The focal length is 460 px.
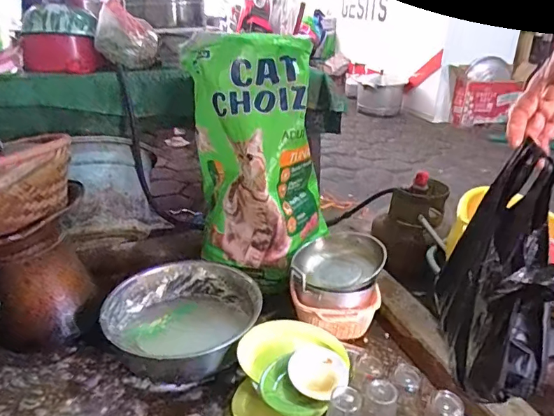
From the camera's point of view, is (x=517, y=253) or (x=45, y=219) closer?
(x=517, y=253)

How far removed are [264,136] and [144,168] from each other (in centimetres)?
46.1

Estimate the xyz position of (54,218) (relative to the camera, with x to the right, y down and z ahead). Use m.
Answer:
(-0.500, 0.023, 1.040)

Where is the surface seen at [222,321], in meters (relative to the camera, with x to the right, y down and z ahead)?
(-0.150, 0.314, 1.276)

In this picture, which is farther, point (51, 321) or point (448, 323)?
point (51, 321)

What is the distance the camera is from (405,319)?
1.23 metres

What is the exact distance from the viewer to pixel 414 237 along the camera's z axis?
1.38 m

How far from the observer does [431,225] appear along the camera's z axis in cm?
137.9

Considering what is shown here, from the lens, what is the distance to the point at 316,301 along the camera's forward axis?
1.16m

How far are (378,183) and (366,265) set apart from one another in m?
1.16

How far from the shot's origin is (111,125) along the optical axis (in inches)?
54.85

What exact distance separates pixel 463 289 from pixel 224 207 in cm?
82.8

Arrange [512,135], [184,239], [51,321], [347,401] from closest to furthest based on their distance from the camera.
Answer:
[512,135] < [347,401] < [51,321] < [184,239]

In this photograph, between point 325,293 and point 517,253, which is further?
point 325,293

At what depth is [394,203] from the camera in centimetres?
142.0

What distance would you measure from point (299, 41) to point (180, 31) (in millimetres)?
594

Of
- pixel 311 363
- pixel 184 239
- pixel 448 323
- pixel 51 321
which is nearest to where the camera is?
pixel 448 323

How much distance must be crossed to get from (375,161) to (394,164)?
107mm

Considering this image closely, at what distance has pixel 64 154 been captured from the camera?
39.42 inches

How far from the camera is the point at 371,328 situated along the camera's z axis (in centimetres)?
120.9

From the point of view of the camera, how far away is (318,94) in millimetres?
1566

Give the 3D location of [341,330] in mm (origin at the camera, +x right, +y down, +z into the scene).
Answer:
(162, 309, 1169)

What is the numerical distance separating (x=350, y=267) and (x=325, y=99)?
642 millimetres
